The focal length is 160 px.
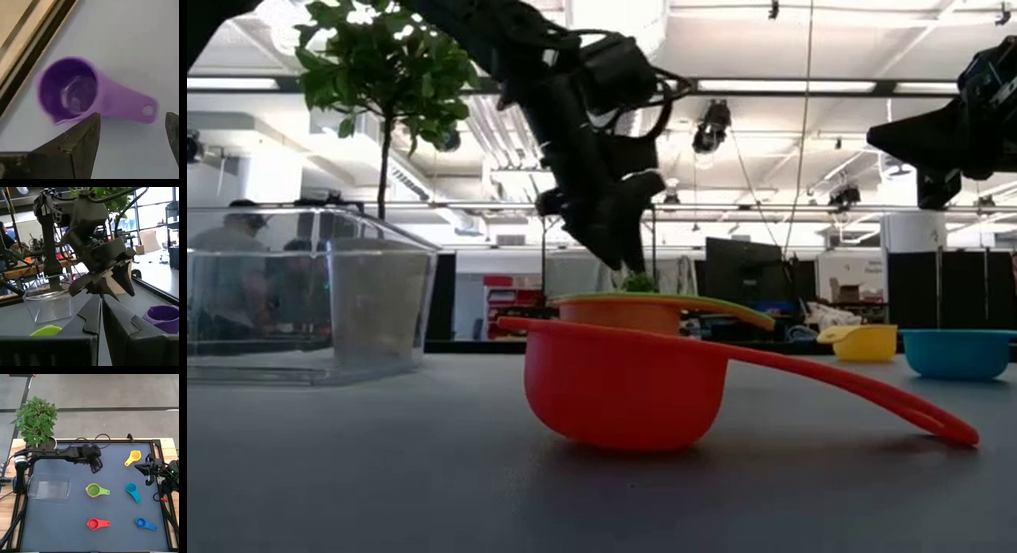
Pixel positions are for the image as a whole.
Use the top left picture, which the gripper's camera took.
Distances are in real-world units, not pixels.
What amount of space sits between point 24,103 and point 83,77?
10.4cm

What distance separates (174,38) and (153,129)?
0.402 ft

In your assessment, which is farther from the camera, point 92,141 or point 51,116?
point 51,116

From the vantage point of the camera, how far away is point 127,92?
0.543ft

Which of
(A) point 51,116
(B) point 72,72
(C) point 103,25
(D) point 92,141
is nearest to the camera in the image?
(D) point 92,141

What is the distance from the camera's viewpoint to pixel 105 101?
166mm

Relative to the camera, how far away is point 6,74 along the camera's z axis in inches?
10.56

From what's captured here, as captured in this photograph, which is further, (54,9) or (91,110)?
(54,9)

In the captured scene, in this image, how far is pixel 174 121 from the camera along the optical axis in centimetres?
8.3

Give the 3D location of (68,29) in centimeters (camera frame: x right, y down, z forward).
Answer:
(-3.1, -9.2, 26.0)

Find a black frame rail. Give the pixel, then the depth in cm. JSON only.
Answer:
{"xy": [23, 64], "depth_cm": 26.2}

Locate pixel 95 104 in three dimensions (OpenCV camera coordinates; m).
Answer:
(0.007, 0.015, 0.170)

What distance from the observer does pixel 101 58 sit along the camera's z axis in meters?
0.229

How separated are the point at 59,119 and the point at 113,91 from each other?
70mm

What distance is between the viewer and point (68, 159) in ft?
0.193

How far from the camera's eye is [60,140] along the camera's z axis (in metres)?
0.070

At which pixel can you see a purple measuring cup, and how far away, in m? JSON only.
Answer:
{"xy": [70, 92], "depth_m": 0.217}

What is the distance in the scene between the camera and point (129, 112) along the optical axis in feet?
0.532
